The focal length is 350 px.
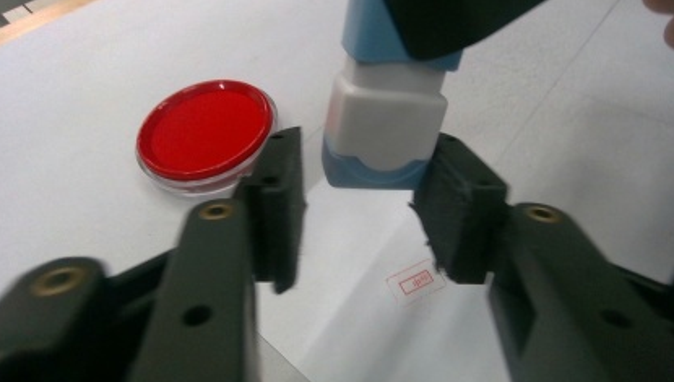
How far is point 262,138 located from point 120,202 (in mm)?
83

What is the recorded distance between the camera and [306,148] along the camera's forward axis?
7.77 inches

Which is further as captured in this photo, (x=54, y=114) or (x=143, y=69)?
(x=143, y=69)

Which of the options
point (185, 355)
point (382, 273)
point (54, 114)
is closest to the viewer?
point (185, 355)

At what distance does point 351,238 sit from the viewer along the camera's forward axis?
0.533 ft

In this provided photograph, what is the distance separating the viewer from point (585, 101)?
0.200 m

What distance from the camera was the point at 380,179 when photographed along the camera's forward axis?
9.6cm

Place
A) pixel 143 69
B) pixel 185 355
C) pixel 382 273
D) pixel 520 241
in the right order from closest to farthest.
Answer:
pixel 185 355
pixel 520 241
pixel 382 273
pixel 143 69

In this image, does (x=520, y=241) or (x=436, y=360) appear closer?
(x=520, y=241)

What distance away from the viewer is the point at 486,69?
0.224 metres

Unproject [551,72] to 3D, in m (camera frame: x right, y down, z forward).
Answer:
(0.133, -0.073, 0.217)

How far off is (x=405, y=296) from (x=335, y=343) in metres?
0.034

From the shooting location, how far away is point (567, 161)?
6.95 inches

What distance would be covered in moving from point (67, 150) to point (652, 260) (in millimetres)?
308

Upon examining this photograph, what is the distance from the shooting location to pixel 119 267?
0.535 ft

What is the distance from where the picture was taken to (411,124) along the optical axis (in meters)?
0.085

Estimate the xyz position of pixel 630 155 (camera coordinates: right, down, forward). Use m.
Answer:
(0.147, -0.018, 0.176)

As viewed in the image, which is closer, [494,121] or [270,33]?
[494,121]

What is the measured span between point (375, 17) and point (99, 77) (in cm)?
26.8

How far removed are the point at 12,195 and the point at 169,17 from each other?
0.632 feet

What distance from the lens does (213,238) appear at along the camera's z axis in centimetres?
6.6

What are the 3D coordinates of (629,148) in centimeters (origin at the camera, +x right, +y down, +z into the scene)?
(14.8, -2.1, 17.8)

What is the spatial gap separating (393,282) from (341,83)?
0.311 feet
